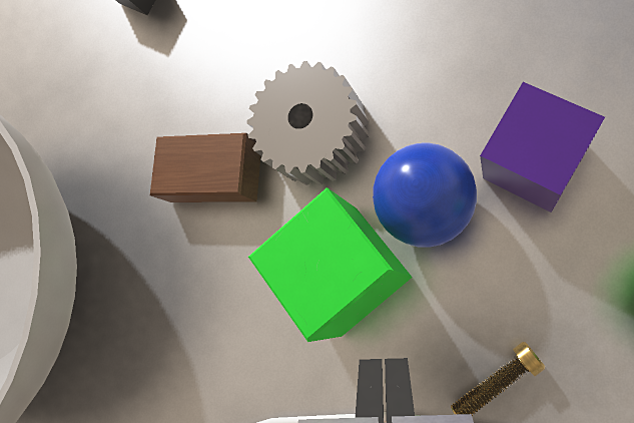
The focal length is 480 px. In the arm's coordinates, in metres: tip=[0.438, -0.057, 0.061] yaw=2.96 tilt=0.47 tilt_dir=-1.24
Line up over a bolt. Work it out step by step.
Bolt: at (499, 381)
Going straight down, the gripper lands at: (418, 366)
Error right in the image ≈ 0.031 m
Error up in the image ≈ -0.003 m
Image right, in the arm's axes = (cos(yaw), sin(yaw)) = (cos(2.96), sin(2.96)) = (-0.984, 0.181)
Image up, in the arm's axes = (-sin(yaw), cos(yaw)) = (-0.181, -0.984)
Move = error right × image right + error up × image up = 0.031 × (-0.984, 0.181) + (-0.003) × (-0.181, -0.984) = (-0.030, 0.009) m
Target = tip + move = (0.438, -0.057) + (-0.030, 0.009) = (0.408, -0.048) m
Length of the move = √((-0.030)² + 0.009²) = 0.031 m
Lined up before the move (within 0.02 m)? 0.031 ≥ 0.02, so no
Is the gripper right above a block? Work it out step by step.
Block: at (329, 268)
Going straight down, the gripper lands at: (418, 366)
Error right in the image ≈ -0.024 m
Error up in the image ≈ 0.038 m
Image right, in the arm's axes = (cos(yaw), sin(yaw)) = (cos(2.96), sin(2.96)) = (-0.984, 0.181)
Image up, in the arm's axes = (-sin(yaw), cos(yaw)) = (-0.181, -0.984)
Move = error right × image right + error up × image up = -0.024 × (-0.984, 0.181) + 0.038 × (-0.181, -0.984) = (0.017, -0.042) m
Target = tip + move = (0.438, -0.057) + (0.017, -0.042) = (0.455, -0.099) m
Length of the move = √(0.017² + (-0.042)²) = 0.045 m
Lined up (within 0.02 m)? 0.045 ≥ 0.02, so no
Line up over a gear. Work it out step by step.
Gear: at (325, 132)
Going straight down, the gripper lands at: (418, 366)
Error right in the image ≈ -0.033 m
Error up in the image ≈ 0.097 m
Image right, in the arm's axes = (cos(yaw), sin(yaw)) = (cos(2.96), sin(2.96)) = (-0.984, 0.181)
Image up, in the arm's axes = (-sin(yaw), cos(yaw)) = (-0.181, -0.984)
Move = error right × image right + error up × image up = -0.033 × (-0.984, 0.181) + 0.097 × (-0.181, -0.984) = (0.015, -0.101) m
Target = tip + move = (0.438, -0.057) + (0.015, -0.101) = (0.453, -0.158) m
Length of the move = √(0.015² + (-0.101)²) = 0.102 m
Lined up before the move (within 0.02 m)? 0.102 ≥ 0.02, so no
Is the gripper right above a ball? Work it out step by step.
Ball: at (425, 194)
Going straight down, the gripper lands at: (418, 366)
Error right in the image ≈ 0.011 m
Error up in the image ≈ 0.062 m
Image right, in the arm's axes = (cos(yaw), sin(yaw)) = (cos(2.96), sin(2.96)) = (-0.984, 0.181)
Image up, in the arm's axes = (-sin(yaw), cos(yaw)) = (-0.181, -0.984)
Move = error right × image right + error up × image up = 0.011 × (-0.984, 0.181) + 0.062 × (-0.181, -0.984) = (-0.022, -0.059) m
Target = tip + move = (0.438, -0.057) + (-0.022, -0.059) = (0.416, -0.116) m
Length of the move = √((-0.022)² + (-0.059)²) = 0.063 m
Lined up (within 0.02 m)? 0.063 ≥ 0.02, so no
